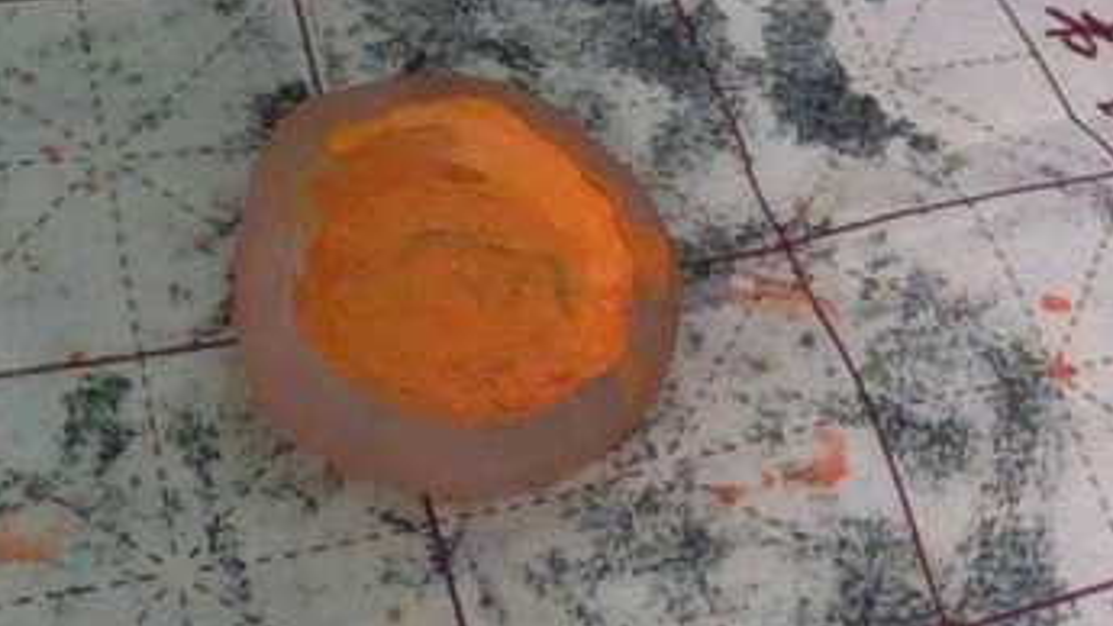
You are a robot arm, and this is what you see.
Prompt: For my lab report, what is the width of the orange ink seen at (469, 275)? Roughly is fine. Use a full sentence.
Response: In reality, the orange ink seen at (469, 275) is 7 cm wide.

